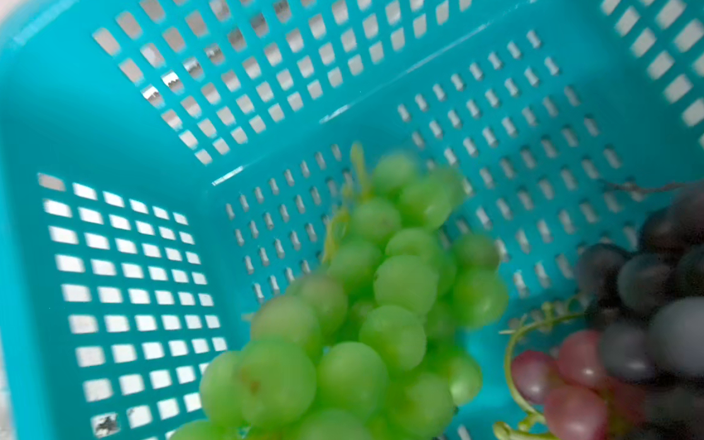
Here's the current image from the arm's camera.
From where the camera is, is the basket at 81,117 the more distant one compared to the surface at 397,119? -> no
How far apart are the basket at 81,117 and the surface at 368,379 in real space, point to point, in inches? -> The basket at 81,117 and the surface at 368,379 sit about 6 inches from each other.
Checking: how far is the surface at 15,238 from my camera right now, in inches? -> The estimated depth of the surface at 15,238 from the camera is 5 inches.
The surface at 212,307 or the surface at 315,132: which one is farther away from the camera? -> Between the surface at 315,132 and the surface at 212,307, the one that lies farther from the camera is the surface at 315,132.
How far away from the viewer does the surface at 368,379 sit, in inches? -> The camera is separated from the surface at 368,379 by 4 inches.
